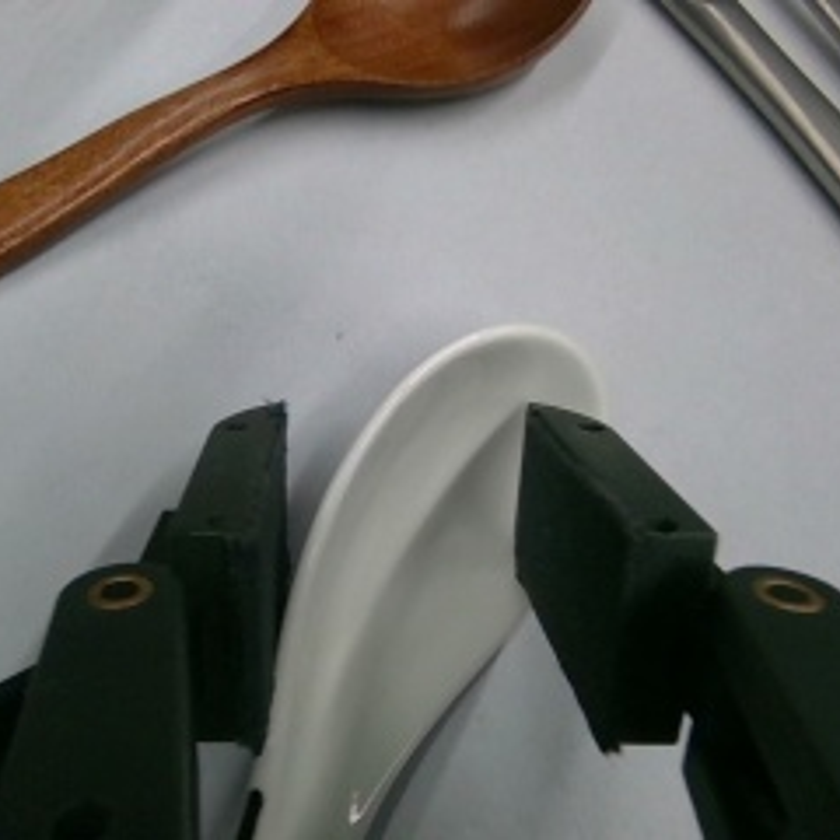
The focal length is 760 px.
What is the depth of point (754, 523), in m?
0.12
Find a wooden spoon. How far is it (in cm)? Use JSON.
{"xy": [362, 47], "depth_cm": 13.9}
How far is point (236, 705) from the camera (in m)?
0.07
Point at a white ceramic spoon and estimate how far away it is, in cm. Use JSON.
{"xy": [407, 600], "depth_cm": 9.5}
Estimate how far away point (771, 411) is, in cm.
13.0
